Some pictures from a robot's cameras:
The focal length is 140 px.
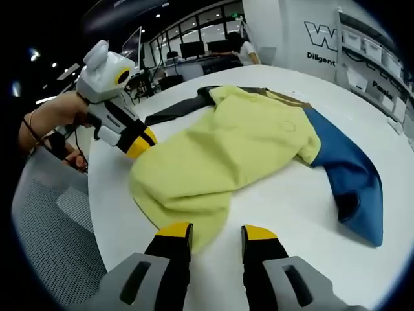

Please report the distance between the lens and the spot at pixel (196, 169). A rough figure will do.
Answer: 16 centimeters
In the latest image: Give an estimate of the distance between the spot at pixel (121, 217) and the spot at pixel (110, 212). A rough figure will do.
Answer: 3 centimeters
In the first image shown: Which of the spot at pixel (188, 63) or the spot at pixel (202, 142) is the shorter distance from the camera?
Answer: the spot at pixel (202, 142)
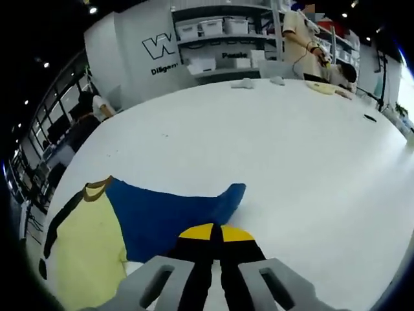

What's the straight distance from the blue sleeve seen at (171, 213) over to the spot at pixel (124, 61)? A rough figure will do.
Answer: 258 centimeters
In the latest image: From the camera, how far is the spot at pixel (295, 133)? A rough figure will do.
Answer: 31 centimeters
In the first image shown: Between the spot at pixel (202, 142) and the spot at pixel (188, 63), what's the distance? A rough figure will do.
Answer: 230 centimeters
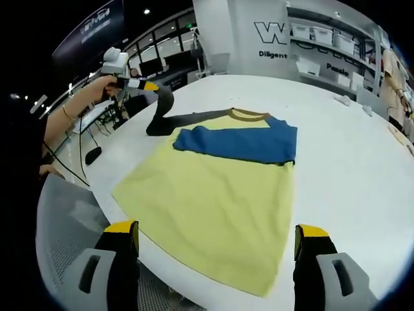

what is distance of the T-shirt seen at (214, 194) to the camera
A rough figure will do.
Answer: 23 centimeters
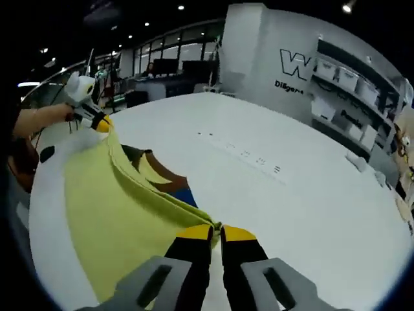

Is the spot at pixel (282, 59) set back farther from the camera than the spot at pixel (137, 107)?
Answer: yes
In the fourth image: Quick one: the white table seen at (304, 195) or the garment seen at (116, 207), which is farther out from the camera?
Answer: the white table
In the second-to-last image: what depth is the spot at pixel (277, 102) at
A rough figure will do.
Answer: 47 centimeters
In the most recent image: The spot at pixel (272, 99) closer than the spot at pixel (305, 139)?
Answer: no
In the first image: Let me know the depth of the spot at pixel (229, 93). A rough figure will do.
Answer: 27 centimeters
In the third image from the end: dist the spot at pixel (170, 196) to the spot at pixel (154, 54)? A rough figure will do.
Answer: 256 centimeters
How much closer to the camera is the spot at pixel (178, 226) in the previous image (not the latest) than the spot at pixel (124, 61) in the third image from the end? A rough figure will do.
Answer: 123 centimeters
